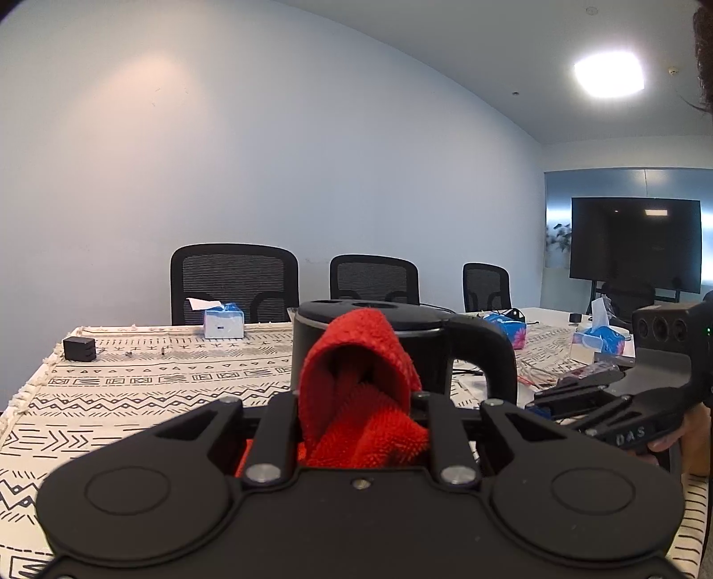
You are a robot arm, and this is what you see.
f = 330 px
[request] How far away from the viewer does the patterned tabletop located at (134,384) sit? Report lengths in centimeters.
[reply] 41.8cm
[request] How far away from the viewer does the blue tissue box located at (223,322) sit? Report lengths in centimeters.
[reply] 76.5cm
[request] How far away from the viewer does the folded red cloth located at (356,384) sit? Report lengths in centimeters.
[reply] 9.2cm
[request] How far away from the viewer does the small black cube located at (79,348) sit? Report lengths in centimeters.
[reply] 45.1cm
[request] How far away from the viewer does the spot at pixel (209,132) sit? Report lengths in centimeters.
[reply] 155.0cm
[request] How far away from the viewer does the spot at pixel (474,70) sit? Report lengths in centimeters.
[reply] 243.8cm
